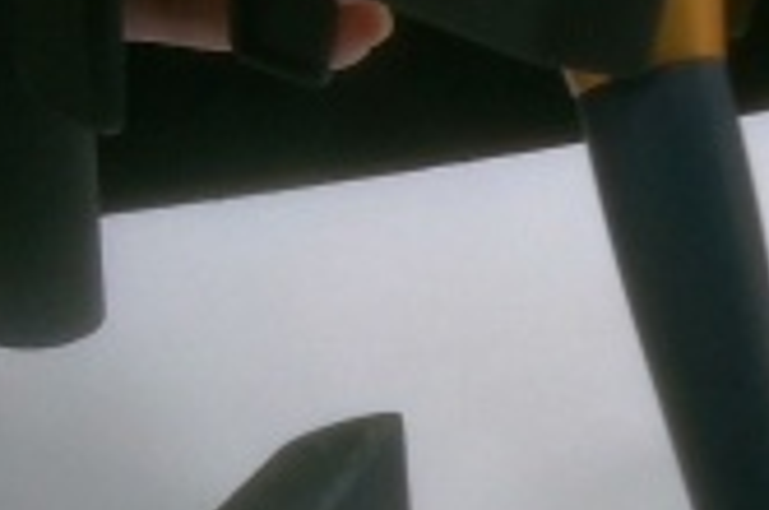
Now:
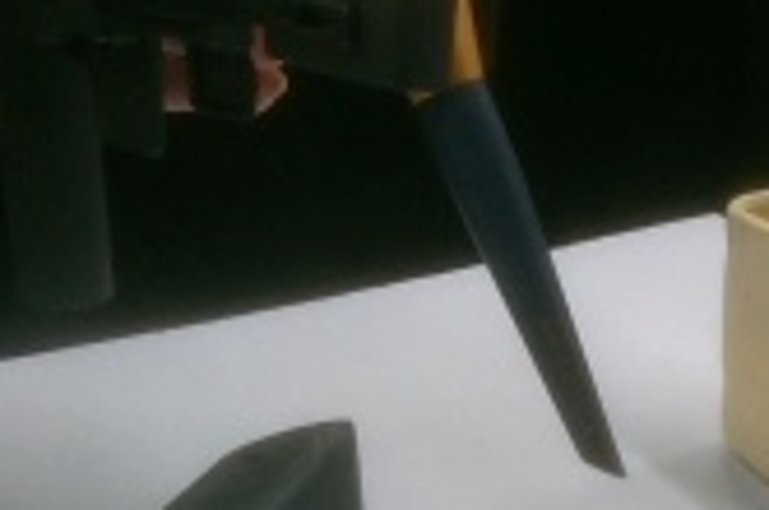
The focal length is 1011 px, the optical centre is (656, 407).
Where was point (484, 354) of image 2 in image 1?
[581, 254]
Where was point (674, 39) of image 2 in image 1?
out of view
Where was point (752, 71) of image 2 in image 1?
out of view
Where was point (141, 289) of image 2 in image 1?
[205, 147]
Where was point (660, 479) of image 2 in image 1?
out of view
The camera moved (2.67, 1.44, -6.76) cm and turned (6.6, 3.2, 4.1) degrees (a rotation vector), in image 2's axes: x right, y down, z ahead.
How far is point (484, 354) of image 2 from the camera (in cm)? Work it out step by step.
In image 1: (581, 254)
Lens distortion: small
With the camera's turn undone = (581, 254) rotated by (-6.6, -3.2, -4.1) degrees = (518, 379)
Parallax in x = 518 − 484 = 34 px
Pixels from centre = 518 − 656 = -138 px
Depth = (focal length × move right − pixels from centre × move ahead) ÷ parallax = (1011 × 2.67 − (-138) × (-6.76)) ÷ 34 = (2699.37 − 932.88) ÷ 34 = 1766.49 ÷ 34 = 52.0 cm
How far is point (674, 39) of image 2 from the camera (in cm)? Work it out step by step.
In image 1: out of view, so can't triangulate
Estimated depth ≈ 115.7 cm
